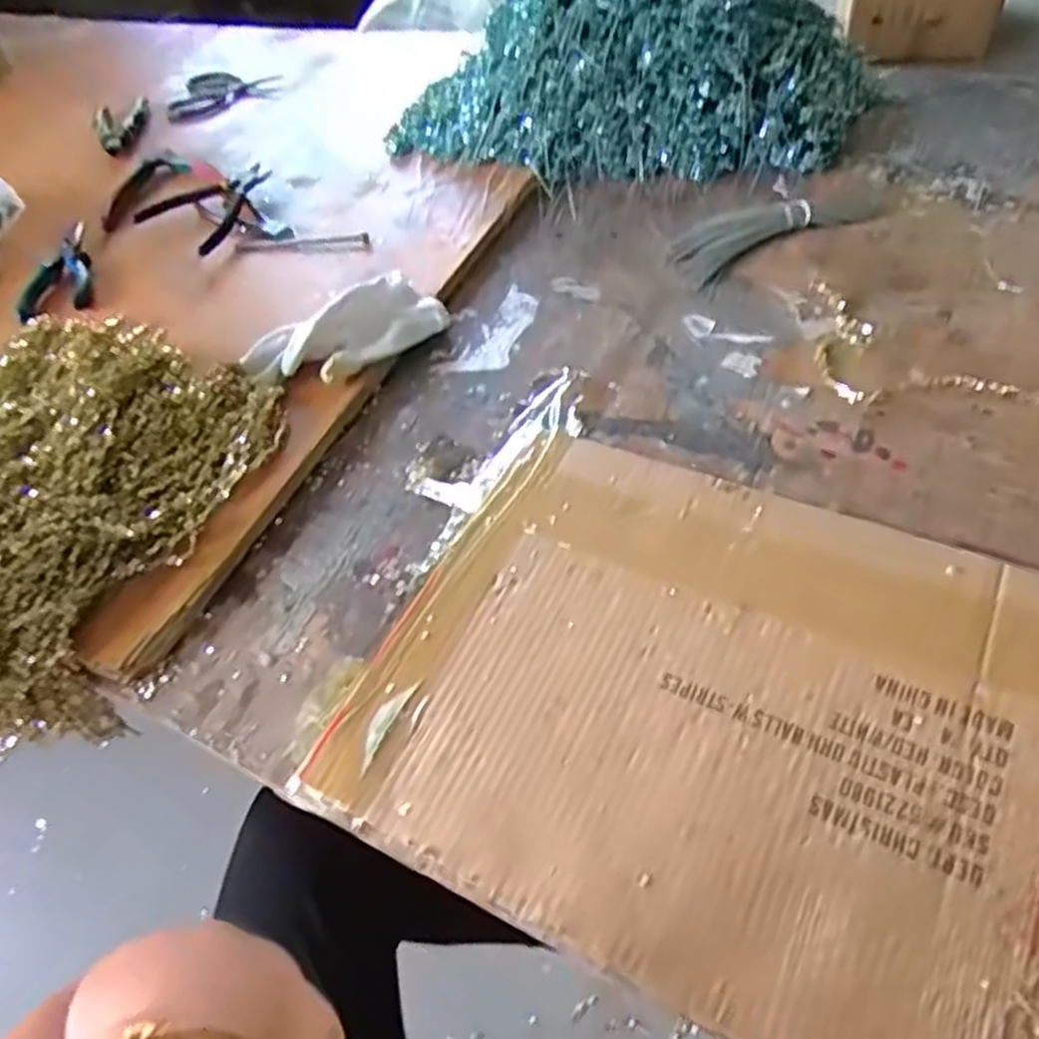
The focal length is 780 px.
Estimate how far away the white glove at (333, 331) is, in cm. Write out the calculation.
Opposite edges: (261, 379), (427, 296)
Actual size across the view ≈ 15.4 cm
Size in the image = √((427 - 261)² + (379 - 296)²) = 186 px
Depth = focal length × actual size / size in the image = 780 × 15.4 / 186 = 64.6 cm
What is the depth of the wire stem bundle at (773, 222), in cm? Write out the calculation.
Opposite edges: (677, 266), (876, 184)
Actual size across the view ≈ 18.9 cm
Size in the image = √((876 - 677)² + (266 - 184)²) = 215 px
Depth = focal length × actual size / size in the image = 780 × 18.9 / 215 = 68.6 cm
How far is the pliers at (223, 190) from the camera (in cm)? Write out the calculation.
Opposite edges: (133, 223), (271, 172)
Actual size across the view ≈ 15.5 cm
Size in the image = √((271 - 133)² + (223 - 172)²) = 147 px
Depth = focal length × actual size / size in the image = 780 × 15.5 / 147 = 82.2 cm
